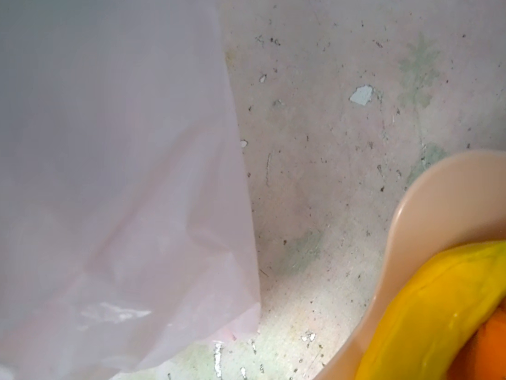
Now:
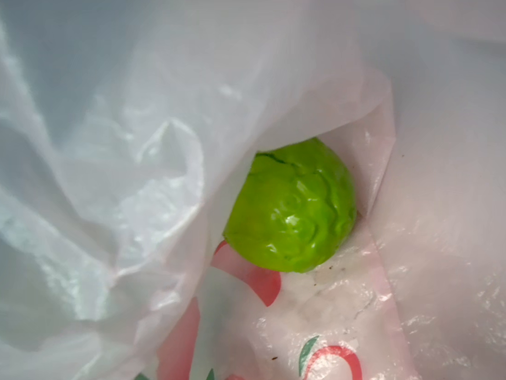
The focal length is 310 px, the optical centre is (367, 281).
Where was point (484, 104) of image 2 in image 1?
out of view
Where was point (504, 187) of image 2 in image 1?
out of view
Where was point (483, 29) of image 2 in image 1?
out of view
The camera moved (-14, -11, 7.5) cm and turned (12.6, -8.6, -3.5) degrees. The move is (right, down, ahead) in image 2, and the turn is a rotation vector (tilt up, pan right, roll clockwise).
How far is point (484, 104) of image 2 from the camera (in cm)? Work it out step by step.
Same point in image 1: out of view, so can't triangulate
Estimated depth: about 18.1 cm
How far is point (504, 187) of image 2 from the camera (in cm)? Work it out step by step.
Same point in image 1: out of view, so can't triangulate
Estimated depth: about 16.7 cm
